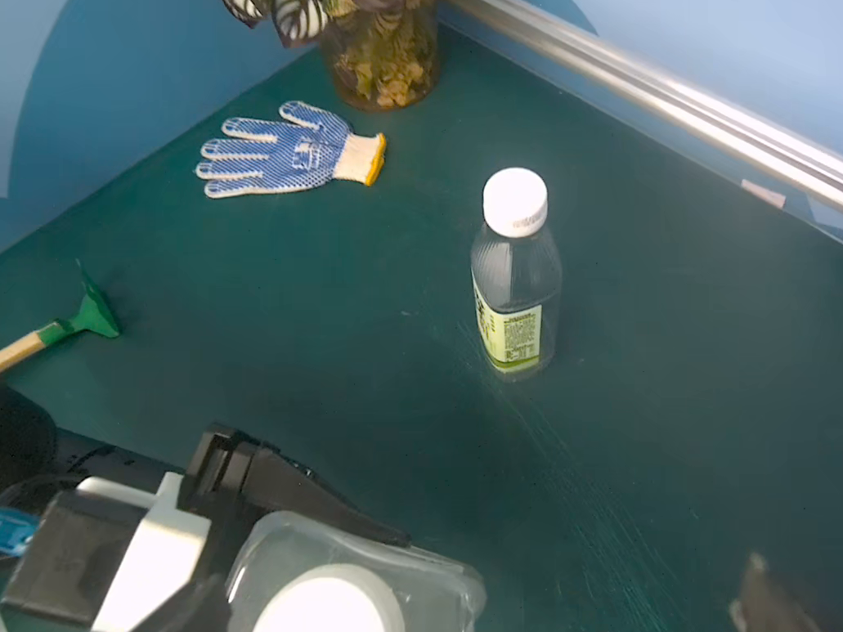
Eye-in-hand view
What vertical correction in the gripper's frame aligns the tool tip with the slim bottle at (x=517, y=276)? Down 67 millimeters
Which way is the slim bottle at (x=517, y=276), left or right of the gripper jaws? Right
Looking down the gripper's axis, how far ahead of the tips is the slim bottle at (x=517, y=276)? Approx. 281 millimeters
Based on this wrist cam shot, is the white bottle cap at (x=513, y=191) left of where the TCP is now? No
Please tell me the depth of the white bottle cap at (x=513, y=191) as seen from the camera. Approx. 346 millimeters
